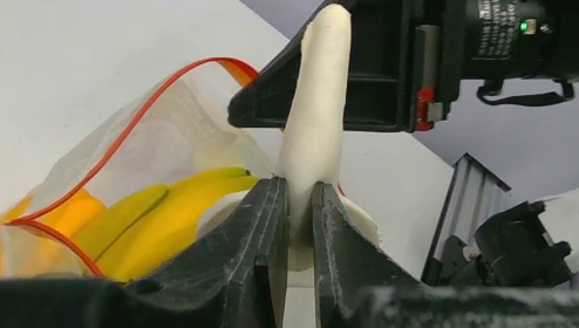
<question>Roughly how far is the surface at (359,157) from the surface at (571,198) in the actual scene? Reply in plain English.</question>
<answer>The direct distance between the surface at (359,157) and the surface at (571,198) works out to 0.271 meters.</answer>
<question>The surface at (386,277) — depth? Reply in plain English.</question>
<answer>From the look of it, the surface at (386,277) is 0.078 meters from the camera.</answer>
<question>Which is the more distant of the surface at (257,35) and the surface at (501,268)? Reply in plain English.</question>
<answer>Ranking the surface at (257,35) and the surface at (501,268) by depth, the farther comes out as the surface at (257,35).</answer>
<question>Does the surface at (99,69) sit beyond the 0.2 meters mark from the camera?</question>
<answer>Yes.</answer>
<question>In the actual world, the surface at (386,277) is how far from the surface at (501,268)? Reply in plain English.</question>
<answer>distance from the surface at (386,277) to the surface at (501,268) is roughly 0.466 meters</answer>
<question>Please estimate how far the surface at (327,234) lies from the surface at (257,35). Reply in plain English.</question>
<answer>The Euclidean distance from the surface at (327,234) to the surface at (257,35) measures 0.684 meters.</answer>
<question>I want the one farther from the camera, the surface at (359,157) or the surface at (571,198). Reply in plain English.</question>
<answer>Ranking the surface at (359,157) and the surface at (571,198) by depth, the farther comes out as the surface at (359,157).</answer>
